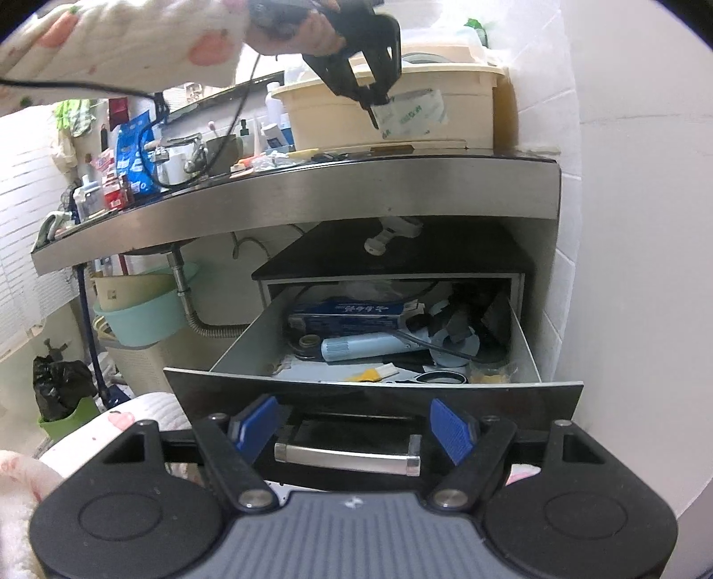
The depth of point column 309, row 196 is 38.9 centimeters.
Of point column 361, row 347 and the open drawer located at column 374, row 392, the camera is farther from point column 361, row 347.
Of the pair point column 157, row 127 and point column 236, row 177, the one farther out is point column 157, row 127.
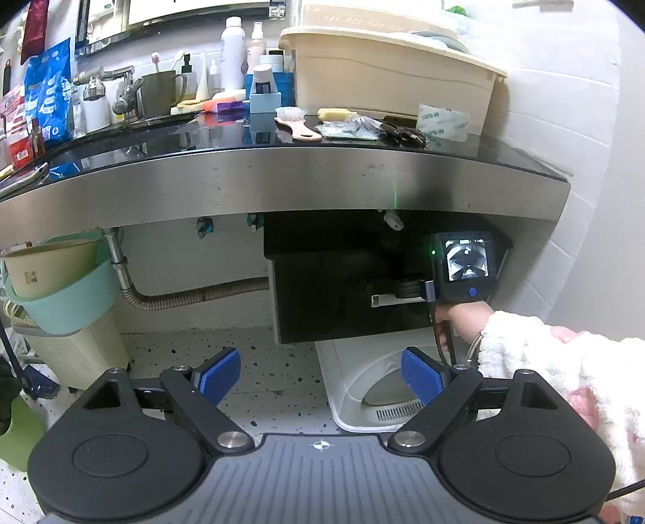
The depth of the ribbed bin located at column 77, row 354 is 59.6 centimeters.
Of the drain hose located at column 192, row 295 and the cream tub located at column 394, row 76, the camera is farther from the drain hose.
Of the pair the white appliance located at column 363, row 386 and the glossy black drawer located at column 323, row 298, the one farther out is the white appliance.
